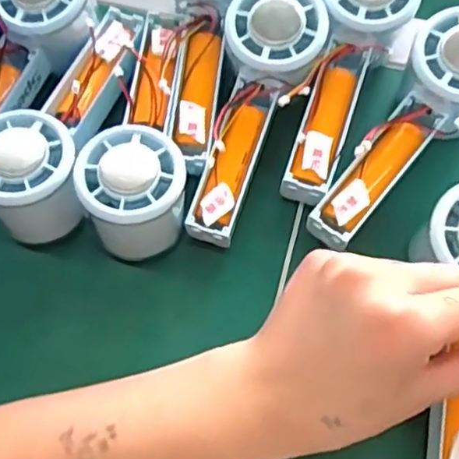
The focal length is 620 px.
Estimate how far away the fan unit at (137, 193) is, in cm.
34.8
